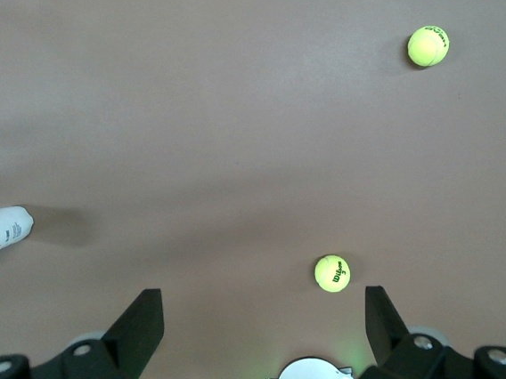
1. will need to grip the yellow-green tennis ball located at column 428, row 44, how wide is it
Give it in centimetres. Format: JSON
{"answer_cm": 6.4}
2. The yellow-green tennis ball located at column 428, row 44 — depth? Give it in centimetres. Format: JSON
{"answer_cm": 57.3}
